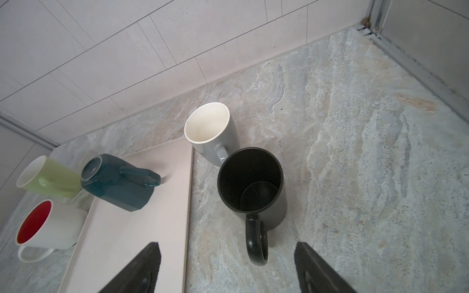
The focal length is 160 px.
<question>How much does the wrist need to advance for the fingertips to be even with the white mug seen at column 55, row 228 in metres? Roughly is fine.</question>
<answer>Around 0.18 m forward.</answer>
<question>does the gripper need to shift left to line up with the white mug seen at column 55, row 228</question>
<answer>Yes</answer>
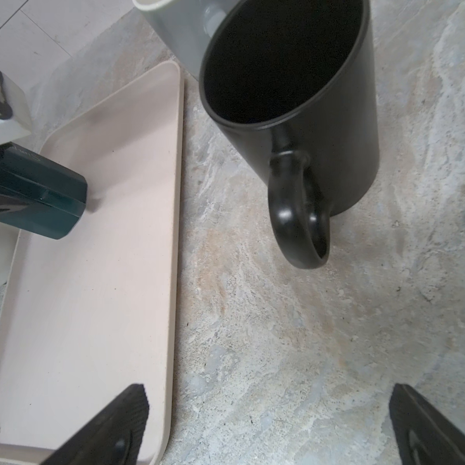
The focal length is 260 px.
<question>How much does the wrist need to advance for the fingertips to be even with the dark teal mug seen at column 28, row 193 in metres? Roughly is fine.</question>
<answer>Around 0.19 m forward.</answer>
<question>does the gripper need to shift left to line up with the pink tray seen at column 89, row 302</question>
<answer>Yes</answer>
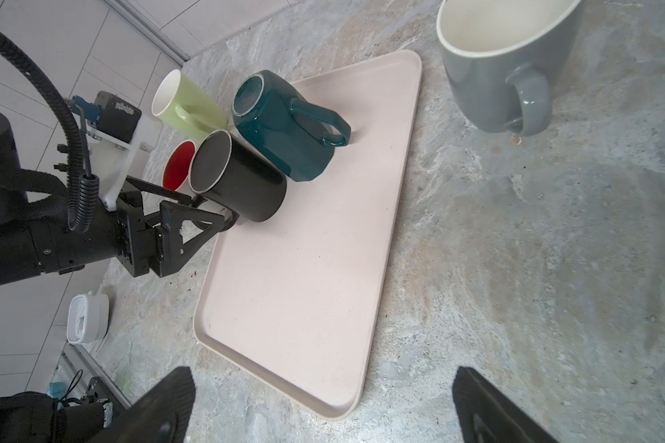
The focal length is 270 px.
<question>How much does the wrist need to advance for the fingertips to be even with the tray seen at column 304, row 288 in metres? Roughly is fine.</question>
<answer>Around 0.19 m forward.</answer>
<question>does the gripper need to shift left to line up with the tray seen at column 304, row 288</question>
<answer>Yes</answer>
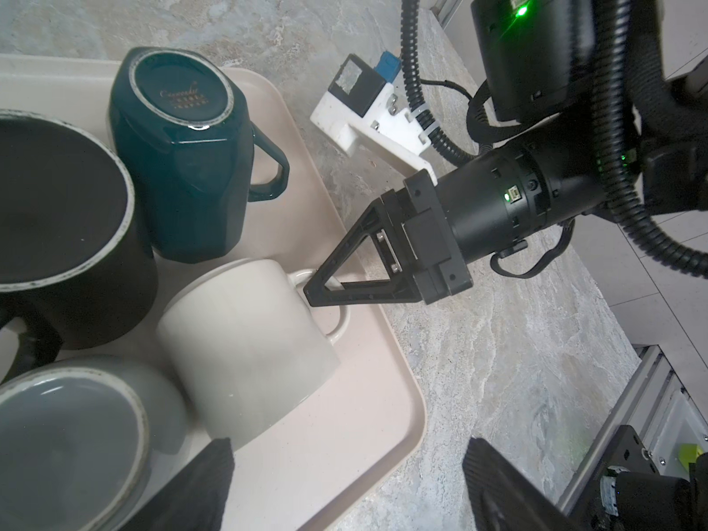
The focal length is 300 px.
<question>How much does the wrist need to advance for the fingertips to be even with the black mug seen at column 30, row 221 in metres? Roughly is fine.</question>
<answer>Around 0.05 m forward.</answer>
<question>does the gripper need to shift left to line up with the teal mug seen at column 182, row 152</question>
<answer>Yes</answer>
